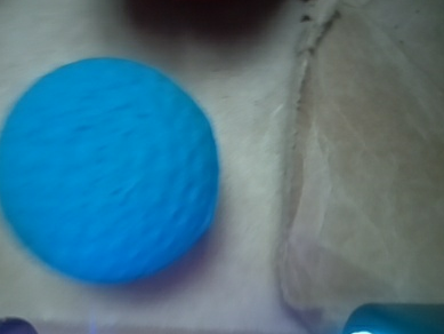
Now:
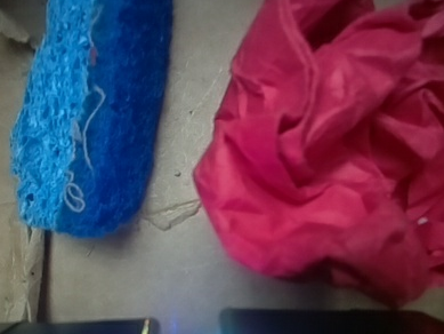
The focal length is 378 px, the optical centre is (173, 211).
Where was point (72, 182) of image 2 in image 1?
out of view
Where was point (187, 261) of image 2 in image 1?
[42, 4]
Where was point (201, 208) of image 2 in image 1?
out of view
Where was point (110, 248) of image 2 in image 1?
out of view
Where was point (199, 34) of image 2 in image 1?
out of view
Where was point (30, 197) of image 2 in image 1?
out of view
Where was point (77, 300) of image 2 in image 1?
out of view
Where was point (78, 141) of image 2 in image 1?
out of view
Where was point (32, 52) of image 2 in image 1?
out of view
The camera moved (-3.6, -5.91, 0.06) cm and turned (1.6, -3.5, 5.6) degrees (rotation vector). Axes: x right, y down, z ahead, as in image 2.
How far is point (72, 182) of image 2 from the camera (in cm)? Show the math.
Same point in image 1: out of view, so can't triangulate
Depth ≈ 7.4 cm
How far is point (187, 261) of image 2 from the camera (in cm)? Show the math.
Same point in image 1: (42, 4)
Lens distortion: too large to triangulate
Depth ≈ 9.6 cm
